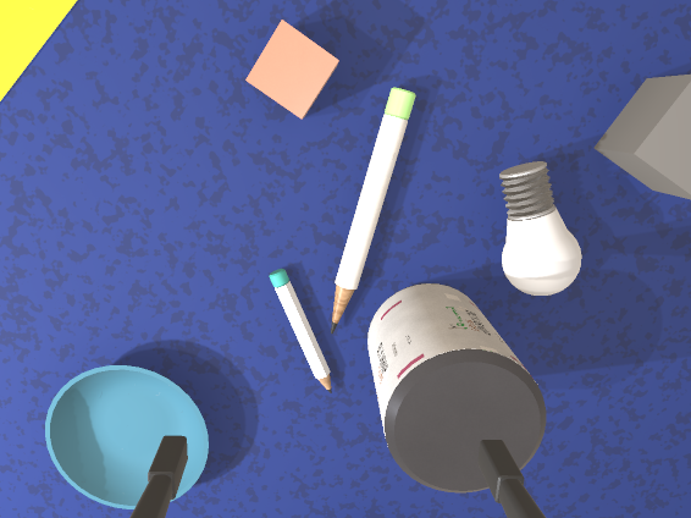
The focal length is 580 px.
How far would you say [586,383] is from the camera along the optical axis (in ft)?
1.25

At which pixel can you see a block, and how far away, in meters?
(292,70), 0.294 meters

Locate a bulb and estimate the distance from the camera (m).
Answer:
[536,233], 0.319 m

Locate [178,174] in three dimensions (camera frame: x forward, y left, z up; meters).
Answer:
(0.338, 0.098, 0.050)

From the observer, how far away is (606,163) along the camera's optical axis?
34.7 cm

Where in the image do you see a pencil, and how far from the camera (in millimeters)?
[300,326], 354 millimeters

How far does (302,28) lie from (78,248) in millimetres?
185

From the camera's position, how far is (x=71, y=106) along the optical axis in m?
0.33

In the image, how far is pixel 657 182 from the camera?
12.88 inches

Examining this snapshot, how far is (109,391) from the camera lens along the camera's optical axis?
1.199 ft

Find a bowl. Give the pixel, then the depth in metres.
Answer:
[121, 431], 0.374 metres

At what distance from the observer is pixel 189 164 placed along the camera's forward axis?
0.34 metres

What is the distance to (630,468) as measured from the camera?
15.71 inches

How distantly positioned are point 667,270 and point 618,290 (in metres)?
0.03

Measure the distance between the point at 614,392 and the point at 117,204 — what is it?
1.103 feet

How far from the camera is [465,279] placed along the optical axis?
361 millimetres

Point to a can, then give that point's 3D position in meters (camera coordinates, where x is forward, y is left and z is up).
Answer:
(449,387), at (0.258, -0.046, -0.057)

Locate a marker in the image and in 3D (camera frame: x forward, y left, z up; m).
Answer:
(371, 198), at (0.332, -0.015, 0.034)

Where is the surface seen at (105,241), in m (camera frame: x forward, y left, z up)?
(0.346, 0.147, 0.011)

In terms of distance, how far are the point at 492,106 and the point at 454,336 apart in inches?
5.56
